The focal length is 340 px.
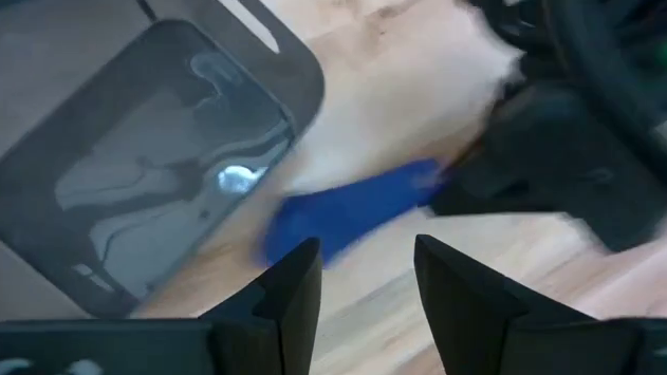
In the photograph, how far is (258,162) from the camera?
229 mm

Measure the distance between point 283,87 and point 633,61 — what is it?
0.614 ft

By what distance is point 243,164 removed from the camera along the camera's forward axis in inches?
8.95

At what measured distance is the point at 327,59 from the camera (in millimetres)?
250

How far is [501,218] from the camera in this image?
0.849 feet

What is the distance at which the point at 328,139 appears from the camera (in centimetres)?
24.3

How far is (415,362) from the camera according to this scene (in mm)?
234

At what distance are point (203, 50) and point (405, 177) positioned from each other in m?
0.164

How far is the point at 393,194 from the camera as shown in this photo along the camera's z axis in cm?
24.5

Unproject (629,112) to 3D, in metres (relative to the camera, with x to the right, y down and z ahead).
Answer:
(0.094, -0.024, 0.107)

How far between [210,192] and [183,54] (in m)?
0.094

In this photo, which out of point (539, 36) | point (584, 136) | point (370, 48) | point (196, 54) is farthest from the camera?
point (370, 48)

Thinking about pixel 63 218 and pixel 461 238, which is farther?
pixel 461 238

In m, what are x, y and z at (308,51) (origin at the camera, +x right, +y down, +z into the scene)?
(-0.018, -0.098, 0.248)

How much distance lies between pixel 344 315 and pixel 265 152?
12.2 centimetres

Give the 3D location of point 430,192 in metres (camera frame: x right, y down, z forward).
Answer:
(0.070, 0.004, 0.248)

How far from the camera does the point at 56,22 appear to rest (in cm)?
20.6

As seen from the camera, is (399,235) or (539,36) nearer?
(539,36)

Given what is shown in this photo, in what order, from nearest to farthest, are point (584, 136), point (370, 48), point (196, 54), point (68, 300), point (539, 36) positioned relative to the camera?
point (584, 136) < point (539, 36) < point (68, 300) < point (196, 54) < point (370, 48)

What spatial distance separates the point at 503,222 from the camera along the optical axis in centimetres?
25.9

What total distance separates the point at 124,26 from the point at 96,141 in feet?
0.243

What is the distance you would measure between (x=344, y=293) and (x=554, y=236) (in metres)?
0.173

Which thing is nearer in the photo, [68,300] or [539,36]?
[539,36]
